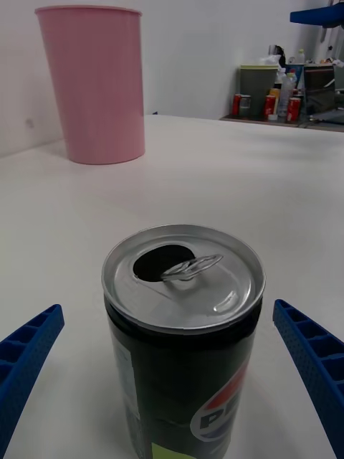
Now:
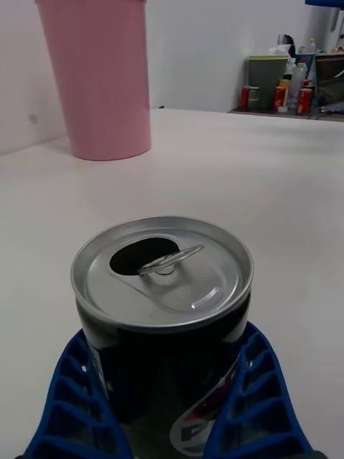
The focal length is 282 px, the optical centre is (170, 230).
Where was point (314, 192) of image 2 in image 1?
[299, 197]
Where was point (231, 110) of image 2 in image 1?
[223, 117]
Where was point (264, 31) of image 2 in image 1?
[255, 42]
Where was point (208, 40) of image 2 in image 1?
[201, 49]
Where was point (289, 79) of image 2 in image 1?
[279, 88]
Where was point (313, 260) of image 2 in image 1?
[296, 259]
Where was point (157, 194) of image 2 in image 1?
[151, 197]
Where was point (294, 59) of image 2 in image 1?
[284, 69]
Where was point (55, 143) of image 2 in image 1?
[51, 146]
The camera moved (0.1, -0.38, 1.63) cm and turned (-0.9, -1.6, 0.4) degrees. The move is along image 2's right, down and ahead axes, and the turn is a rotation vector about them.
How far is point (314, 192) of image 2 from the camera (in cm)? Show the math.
Match in image 1: (299, 197)
Lens distortion: small
With the camera's turn undone = (299, 197) rotated by (0.9, 1.6, -0.4) degrees = (309, 191)
Parallax in x = 309 - 314 = -5 px, too small to triangulate
Depth ≈ 34.6 cm
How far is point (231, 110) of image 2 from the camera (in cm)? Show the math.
Match in image 1: (223, 117)
Lens distortion: small
With the camera's turn undone = (223, 117) rotated by (0.9, 1.6, -0.4) degrees = (231, 111)
Parallax in y = 111 - 110 = 1 px, too small to triangulate
Depth ≈ 139.7 cm
